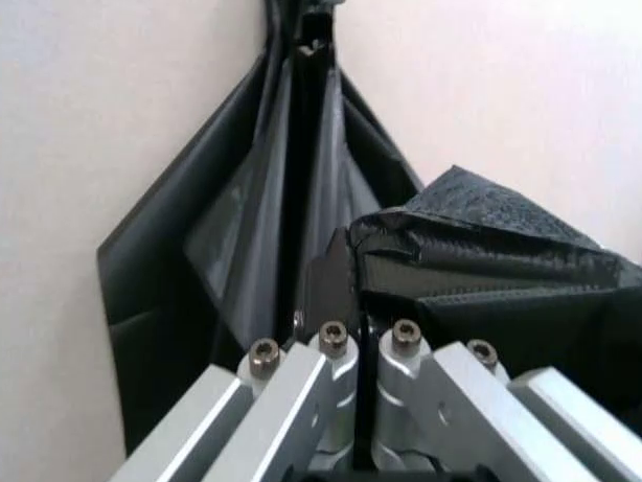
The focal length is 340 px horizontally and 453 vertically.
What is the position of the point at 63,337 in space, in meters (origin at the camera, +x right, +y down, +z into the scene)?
(-0.156, 0.044, 0.202)

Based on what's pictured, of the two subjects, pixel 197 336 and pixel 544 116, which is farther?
pixel 544 116

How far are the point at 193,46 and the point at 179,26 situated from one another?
12 millimetres

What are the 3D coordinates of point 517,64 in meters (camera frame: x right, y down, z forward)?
(0.301, -0.203, 0.523)

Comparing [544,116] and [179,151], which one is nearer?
[179,151]

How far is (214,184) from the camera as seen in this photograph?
0.23 m

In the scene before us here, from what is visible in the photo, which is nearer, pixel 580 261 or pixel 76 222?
pixel 580 261

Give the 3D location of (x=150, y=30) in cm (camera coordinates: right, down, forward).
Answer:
(-10.6, -9.8, 21.1)

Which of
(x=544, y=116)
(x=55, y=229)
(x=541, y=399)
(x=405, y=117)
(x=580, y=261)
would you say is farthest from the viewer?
(x=544, y=116)

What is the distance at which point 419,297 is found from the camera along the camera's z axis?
11.2cm

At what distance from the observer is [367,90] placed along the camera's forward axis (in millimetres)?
347

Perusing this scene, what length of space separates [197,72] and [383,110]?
0.664ft

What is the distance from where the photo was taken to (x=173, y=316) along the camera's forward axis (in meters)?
0.22

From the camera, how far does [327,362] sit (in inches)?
3.24

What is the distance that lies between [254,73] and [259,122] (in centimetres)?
2.8

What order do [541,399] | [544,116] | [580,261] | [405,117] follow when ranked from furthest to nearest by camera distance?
[544,116], [405,117], [580,261], [541,399]

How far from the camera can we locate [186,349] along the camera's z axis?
225mm

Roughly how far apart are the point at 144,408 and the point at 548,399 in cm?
22.0

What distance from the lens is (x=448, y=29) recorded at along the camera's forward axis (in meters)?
0.41

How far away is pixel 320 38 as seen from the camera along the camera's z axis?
0.25m

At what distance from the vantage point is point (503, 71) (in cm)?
50.3

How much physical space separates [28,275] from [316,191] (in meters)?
0.17

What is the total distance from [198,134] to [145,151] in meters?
0.03
